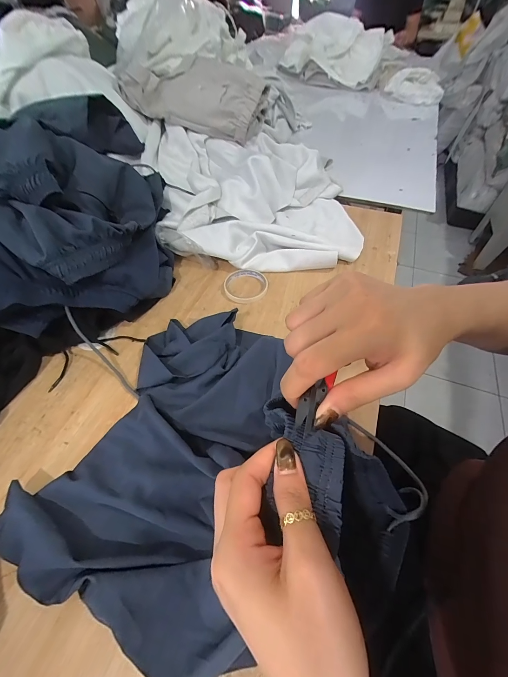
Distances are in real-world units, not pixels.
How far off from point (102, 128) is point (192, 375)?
1.925 ft

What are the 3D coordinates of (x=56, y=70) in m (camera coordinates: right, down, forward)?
(-0.411, -0.558, 0.591)

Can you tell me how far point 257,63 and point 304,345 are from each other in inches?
54.05

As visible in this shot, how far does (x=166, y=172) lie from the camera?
68.5cm

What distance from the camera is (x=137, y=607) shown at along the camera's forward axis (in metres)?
0.28

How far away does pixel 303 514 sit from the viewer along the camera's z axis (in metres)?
0.14

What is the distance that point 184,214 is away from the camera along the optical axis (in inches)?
24.66

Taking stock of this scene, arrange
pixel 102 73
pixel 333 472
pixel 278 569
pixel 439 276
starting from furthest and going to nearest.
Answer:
pixel 439 276 > pixel 102 73 > pixel 333 472 > pixel 278 569

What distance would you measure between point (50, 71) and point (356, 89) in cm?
137.4

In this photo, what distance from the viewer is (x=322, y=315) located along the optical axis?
0.18 metres

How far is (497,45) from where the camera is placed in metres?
1.71

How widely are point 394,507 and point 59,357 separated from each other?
0.55 m

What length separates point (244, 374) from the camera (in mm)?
419

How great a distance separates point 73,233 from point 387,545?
1.847 feet

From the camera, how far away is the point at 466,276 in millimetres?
1699

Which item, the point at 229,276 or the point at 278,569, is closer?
the point at 278,569

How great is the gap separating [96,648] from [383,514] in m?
0.33

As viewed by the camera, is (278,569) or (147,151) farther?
(147,151)

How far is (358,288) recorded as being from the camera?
17.5cm

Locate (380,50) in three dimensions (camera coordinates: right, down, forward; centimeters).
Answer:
(61.1, -138.6, 136.7)

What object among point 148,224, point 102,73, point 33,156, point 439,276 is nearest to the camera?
point 33,156

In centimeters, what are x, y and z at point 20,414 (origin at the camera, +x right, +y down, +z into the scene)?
(-35.3, 11.5, 43.0)

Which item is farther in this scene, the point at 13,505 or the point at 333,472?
the point at 13,505
